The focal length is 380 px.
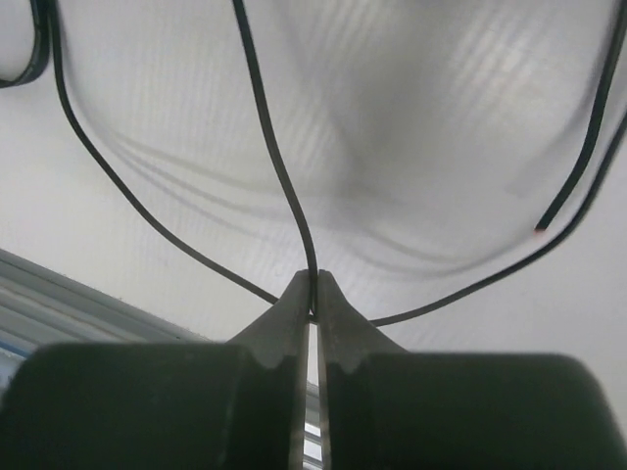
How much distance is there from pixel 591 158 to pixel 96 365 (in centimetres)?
16.1

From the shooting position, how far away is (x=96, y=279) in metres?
0.229

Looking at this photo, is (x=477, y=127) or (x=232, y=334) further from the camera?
(x=232, y=334)

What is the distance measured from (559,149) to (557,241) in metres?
0.040

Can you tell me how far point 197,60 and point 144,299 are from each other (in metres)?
0.145

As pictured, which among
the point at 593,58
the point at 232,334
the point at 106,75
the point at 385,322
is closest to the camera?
the point at 593,58

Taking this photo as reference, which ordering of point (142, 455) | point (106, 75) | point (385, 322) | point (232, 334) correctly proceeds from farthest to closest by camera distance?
point (232, 334) → point (385, 322) → point (106, 75) → point (142, 455)

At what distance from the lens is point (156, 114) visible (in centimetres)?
16.2

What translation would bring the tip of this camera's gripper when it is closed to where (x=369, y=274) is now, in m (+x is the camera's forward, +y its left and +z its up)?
(0.034, -0.028, 0.001)

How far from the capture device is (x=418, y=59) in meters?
0.131

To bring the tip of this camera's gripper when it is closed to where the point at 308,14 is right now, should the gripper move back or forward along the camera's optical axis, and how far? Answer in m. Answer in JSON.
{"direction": "back", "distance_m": 0.019}

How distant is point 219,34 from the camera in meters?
0.140

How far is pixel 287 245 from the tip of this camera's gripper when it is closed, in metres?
0.040

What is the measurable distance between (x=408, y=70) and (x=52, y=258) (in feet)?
0.730

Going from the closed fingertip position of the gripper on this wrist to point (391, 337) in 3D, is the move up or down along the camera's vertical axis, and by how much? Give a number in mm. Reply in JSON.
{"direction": "down", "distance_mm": 34}

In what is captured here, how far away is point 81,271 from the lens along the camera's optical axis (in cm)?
22.8

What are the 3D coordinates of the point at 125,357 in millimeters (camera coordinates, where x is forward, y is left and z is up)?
(34, 17, -11)

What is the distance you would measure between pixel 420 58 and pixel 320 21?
3.7 centimetres

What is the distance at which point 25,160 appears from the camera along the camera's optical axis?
19.1 cm

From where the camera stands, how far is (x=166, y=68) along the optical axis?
0.494 ft

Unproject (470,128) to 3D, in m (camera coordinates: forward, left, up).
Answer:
(0.139, -0.057, 0.041)

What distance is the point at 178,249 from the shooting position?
20.1 centimetres

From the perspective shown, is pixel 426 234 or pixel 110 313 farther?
pixel 110 313

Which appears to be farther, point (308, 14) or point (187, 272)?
point (187, 272)

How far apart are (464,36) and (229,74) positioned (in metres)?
0.085

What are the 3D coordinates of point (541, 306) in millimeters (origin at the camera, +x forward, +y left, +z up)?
(173, -103, -30)

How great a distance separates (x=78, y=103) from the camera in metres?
0.167
